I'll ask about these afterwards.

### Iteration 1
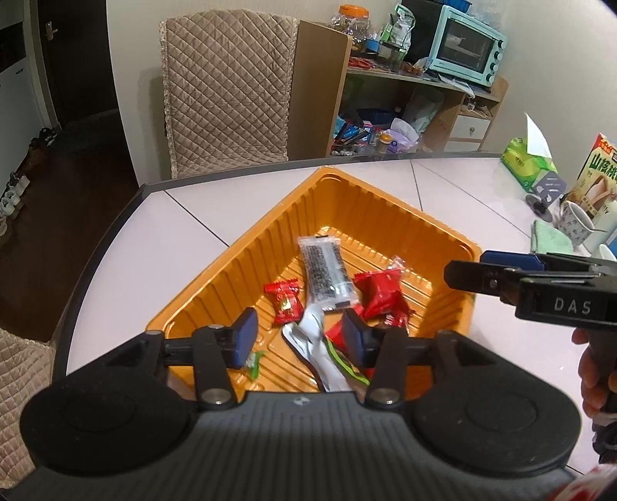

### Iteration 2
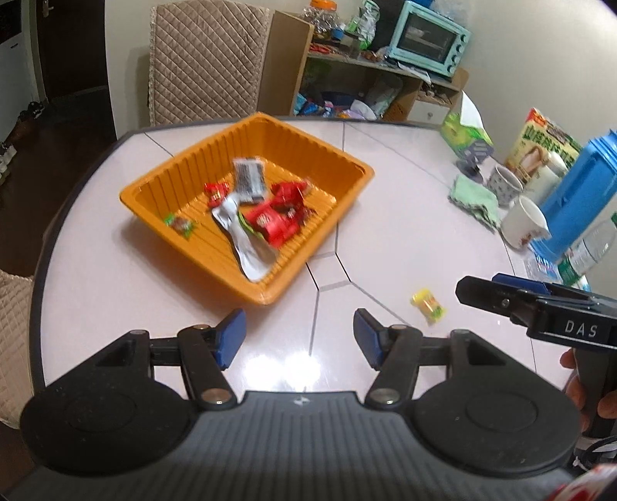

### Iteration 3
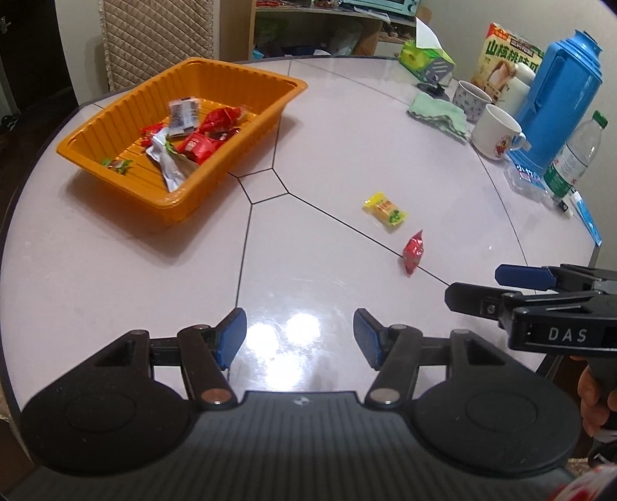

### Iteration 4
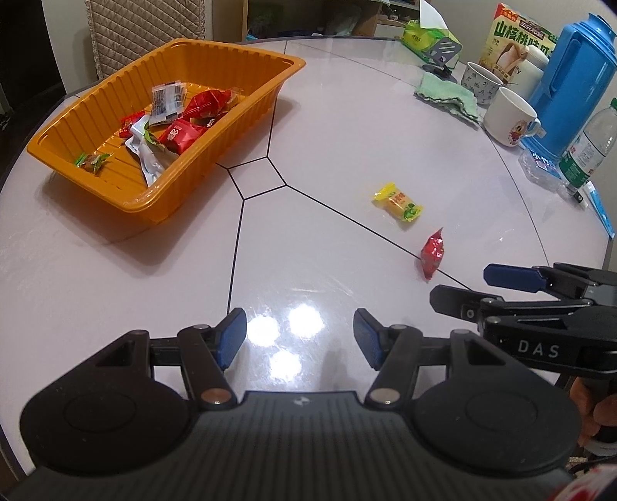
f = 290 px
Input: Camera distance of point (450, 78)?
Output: Its depth is about 51.8 centimetres.
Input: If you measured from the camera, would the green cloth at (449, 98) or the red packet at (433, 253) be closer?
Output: Pretty sure it's the red packet.
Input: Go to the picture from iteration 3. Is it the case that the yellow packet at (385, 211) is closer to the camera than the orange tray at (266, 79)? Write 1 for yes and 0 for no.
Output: 1
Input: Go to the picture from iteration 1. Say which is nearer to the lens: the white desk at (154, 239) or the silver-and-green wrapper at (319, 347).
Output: The silver-and-green wrapper is nearer.
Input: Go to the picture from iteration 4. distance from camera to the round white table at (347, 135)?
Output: Its depth is about 32.9 centimetres.
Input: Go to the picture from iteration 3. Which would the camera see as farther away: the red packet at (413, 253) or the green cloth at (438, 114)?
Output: The green cloth is the farther one.
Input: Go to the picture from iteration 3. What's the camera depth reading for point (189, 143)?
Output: It's about 31.0 centimetres away.
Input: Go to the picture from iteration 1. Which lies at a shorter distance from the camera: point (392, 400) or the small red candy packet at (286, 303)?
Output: I'd say point (392, 400).
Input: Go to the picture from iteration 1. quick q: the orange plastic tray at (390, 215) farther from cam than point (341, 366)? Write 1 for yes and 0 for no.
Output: 1
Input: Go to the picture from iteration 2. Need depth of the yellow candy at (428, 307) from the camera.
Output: Looks like 33.6 centimetres.
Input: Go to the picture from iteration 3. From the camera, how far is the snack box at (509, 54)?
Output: Close to 44.7 centimetres.
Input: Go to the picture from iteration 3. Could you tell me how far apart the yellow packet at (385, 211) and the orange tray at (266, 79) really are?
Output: Around 24.9 centimetres.
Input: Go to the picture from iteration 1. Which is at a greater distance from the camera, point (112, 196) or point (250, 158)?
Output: Looks like point (112, 196).
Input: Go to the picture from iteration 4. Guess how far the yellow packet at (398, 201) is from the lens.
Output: Depth: 26.4 centimetres.
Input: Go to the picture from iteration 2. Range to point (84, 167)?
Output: It's roughly 133.2 centimetres from the lens.
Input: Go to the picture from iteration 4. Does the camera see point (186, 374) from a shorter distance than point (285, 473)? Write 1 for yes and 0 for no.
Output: 0
